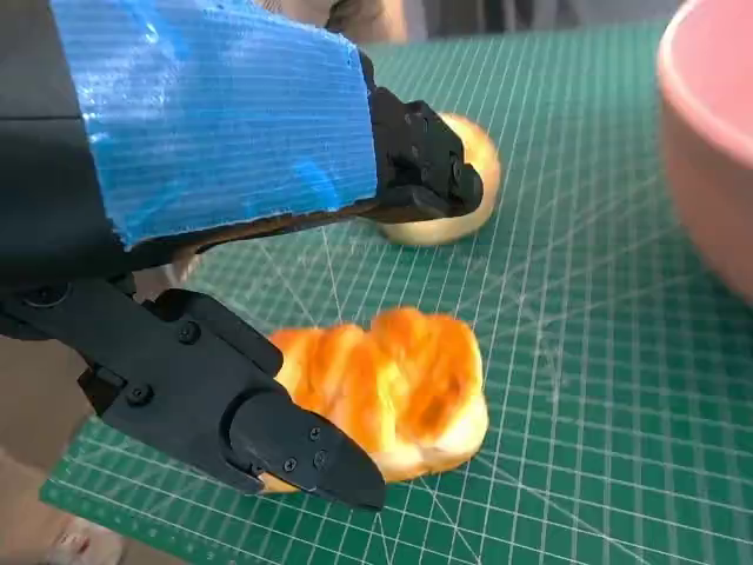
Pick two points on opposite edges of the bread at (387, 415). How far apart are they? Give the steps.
Physical size ≈ 5.8 cm
Edges: (370, 324), (399, 479)
Apparent size = √((399 − 370)² + (479 − 324)²) = 158 px
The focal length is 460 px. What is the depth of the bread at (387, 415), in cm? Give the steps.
Depth = focal length × physical size ÷ apparent size = 460 × 5.8 ÷ 158 = 16.9 cm
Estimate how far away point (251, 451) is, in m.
0.091
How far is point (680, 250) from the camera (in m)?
0.221
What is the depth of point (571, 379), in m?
0.191
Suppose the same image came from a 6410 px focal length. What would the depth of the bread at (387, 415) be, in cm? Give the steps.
Depth = focal length × physical size ÷ apparent size = 6410 × 5.8 ÷ 158 = 235.3 cm
